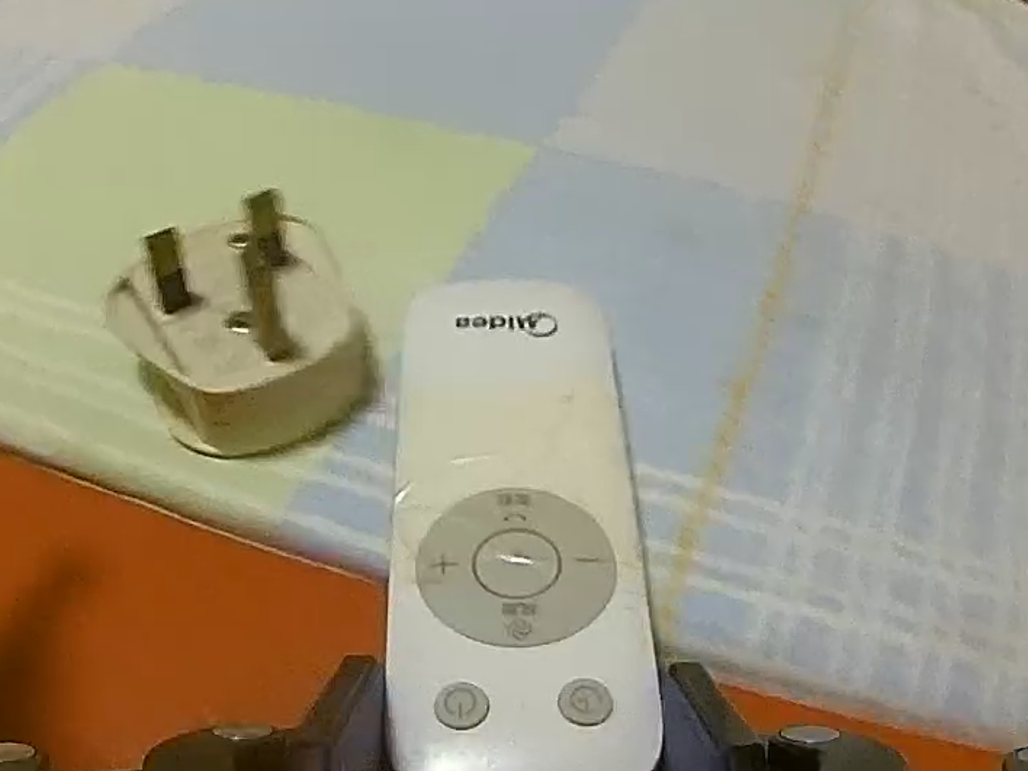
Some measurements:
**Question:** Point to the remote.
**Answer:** (519, 553)

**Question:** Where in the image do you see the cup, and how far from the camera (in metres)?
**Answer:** No cup in this image.

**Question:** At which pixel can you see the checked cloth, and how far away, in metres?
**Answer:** (815, 119), 0.301 metres

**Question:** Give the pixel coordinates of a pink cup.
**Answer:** Pink cup not found.

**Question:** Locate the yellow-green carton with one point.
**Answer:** Not in this picture.

